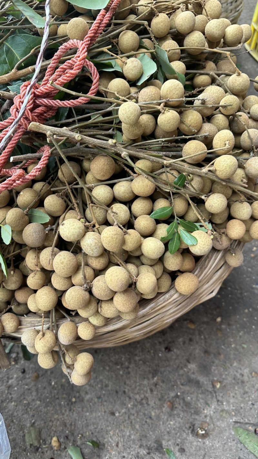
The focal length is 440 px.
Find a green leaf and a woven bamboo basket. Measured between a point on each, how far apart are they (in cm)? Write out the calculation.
Green leaf: at (167, 64), depth ≈ 45.5 cm
Woven bamboo basket: at (150, 309), depth ≈ 48.5 cm
Offset across the image ≈ 26.1 cm
Depth offset = 48.5 − 45.5 = 3.0 cm
Straight-line distance = √(offset across the image² + depth offset²) = √(26.1² + 3.0²) = 26.3 cm
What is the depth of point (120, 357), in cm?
65.7
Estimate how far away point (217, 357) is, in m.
0.649
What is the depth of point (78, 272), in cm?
45.6
